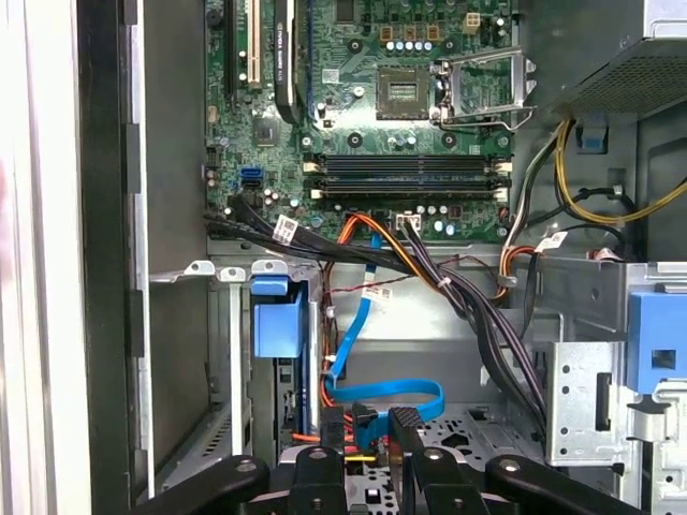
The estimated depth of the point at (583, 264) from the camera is 0.230 meters.
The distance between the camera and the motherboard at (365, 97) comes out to 0.342 meters.
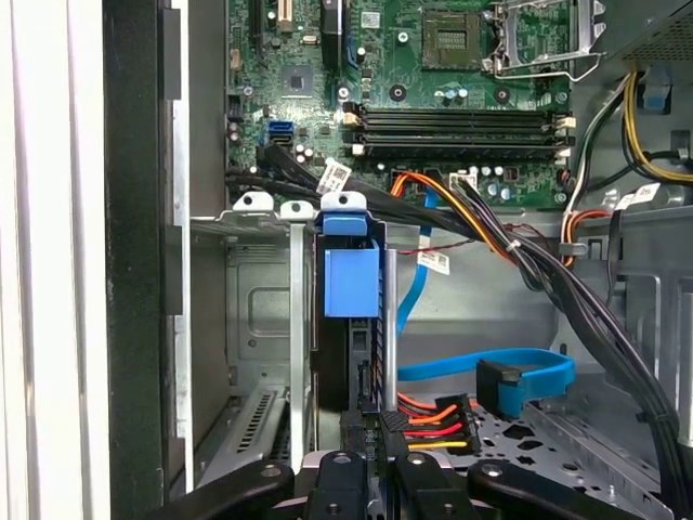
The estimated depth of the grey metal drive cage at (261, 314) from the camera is 0.319 meters.
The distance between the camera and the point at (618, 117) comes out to 0.314 meters.
